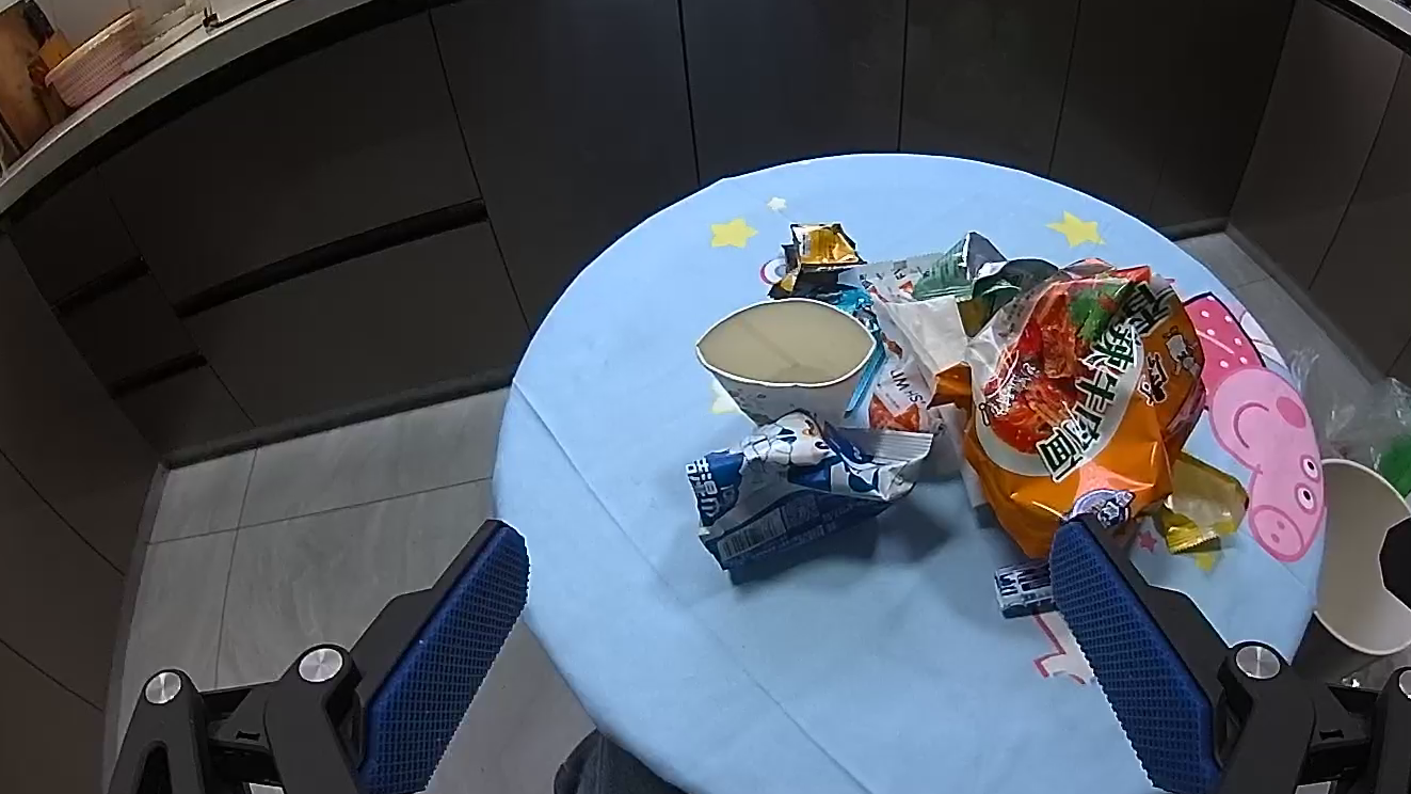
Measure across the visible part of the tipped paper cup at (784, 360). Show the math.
True size: about 8.7 cm
Edges: (698, 359), (873, 363)
Apparent size = sqrt((873 - 698)^2 + (363 - 359)^2) = 175 px
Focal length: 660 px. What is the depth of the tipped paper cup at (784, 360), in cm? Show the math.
Distance from the camera = focal length * true size / apparent size = 660 * 8.7 / 175 = 32.8 cm
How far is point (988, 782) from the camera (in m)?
0.235
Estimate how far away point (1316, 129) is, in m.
1.098
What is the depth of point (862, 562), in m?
0.322
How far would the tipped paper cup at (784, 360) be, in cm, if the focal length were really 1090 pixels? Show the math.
Distance from the camera = focal length * true size / apparent size = 1090 * 8.7 / 175 = 54.2 cm
